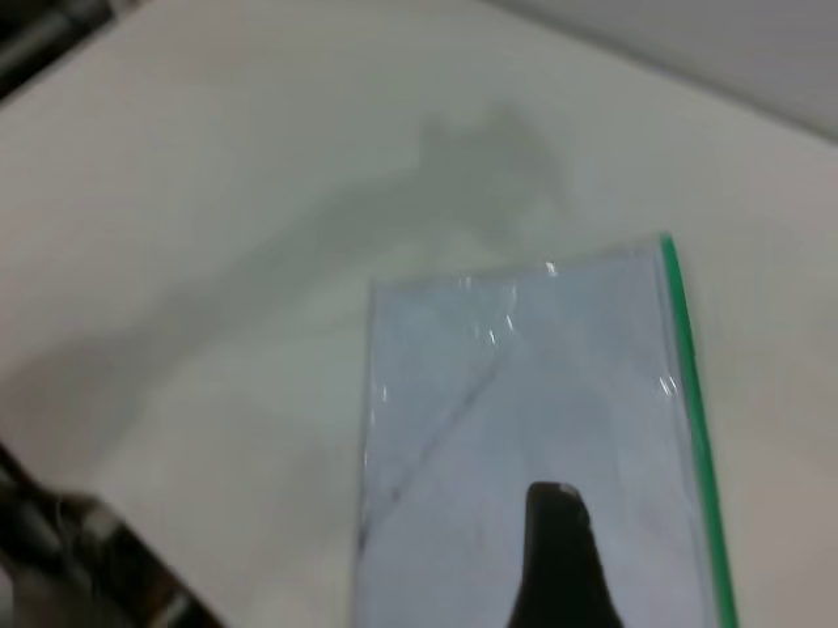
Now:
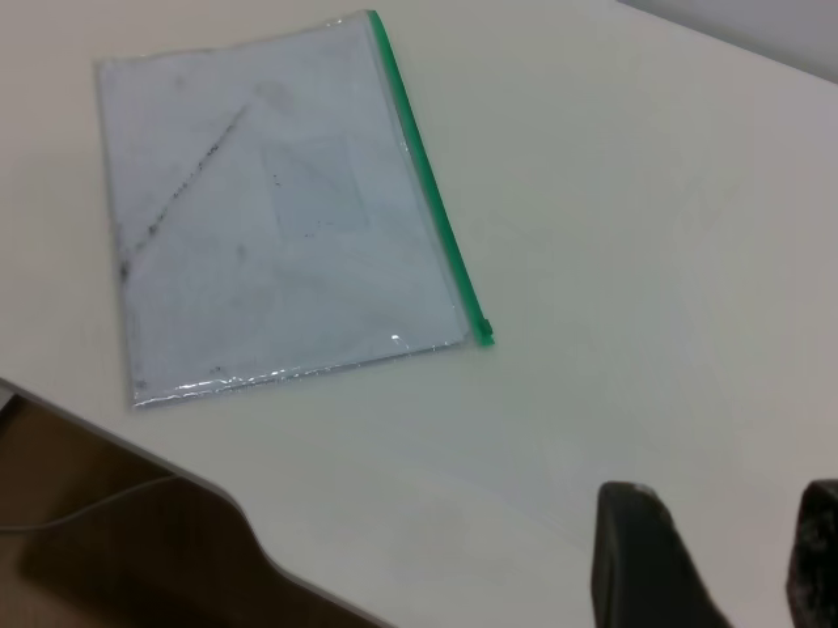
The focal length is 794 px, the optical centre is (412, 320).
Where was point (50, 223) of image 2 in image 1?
[305, 468]
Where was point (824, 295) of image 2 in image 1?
out of view
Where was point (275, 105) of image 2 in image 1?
[540, 350]
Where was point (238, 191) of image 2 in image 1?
[486, 457]
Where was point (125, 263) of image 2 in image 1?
[364, 529]
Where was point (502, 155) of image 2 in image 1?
[804, 448]
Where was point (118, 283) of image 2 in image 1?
[355, 551]
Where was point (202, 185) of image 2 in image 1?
[450, 443]
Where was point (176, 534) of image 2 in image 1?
out of view
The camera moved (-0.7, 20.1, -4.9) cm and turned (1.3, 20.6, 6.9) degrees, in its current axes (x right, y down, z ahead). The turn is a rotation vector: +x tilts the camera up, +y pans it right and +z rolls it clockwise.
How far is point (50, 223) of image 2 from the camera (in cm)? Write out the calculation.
Match in image 1: (305, 468)
Lens distortion: small
Without the rotation = (305, 468) rotated by (-1.3, -20.6, -6.9) degrees = (8, 538)
Parallax in y = 538 − 223 = 315 px
Pixels from centre = 538 − 320 = 218 px
Depth = (focal length × move down − pixels from centre × move ahead) ÷ parallax = (794 × 20.1 − 218 × (-4.9)) ÷ 315 = (15959.4 − (-1068.2)) ÷ 315 = 17027.6 ÷ 315 = 54.1 cm
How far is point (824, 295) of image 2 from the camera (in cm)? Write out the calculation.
Match in image 1: out of view, so can't triangulate
Depth by eye ≈ 57.1 cm
